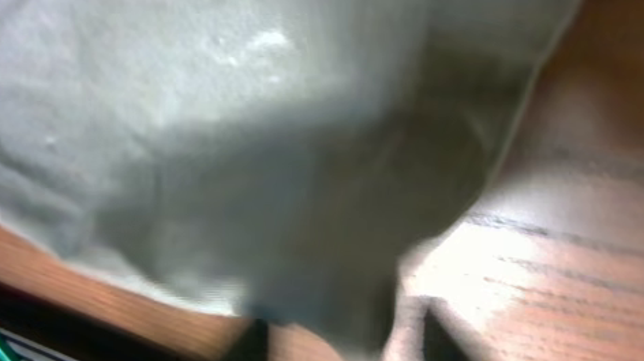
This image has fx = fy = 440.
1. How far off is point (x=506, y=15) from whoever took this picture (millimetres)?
roughly 71 millimetres
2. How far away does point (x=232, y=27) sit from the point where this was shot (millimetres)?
roughly 92 millimetres
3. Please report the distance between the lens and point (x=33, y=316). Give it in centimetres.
roughly 26 centimetres
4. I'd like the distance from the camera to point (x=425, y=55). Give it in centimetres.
roughly 8 centimetres
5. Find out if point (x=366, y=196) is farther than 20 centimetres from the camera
nope
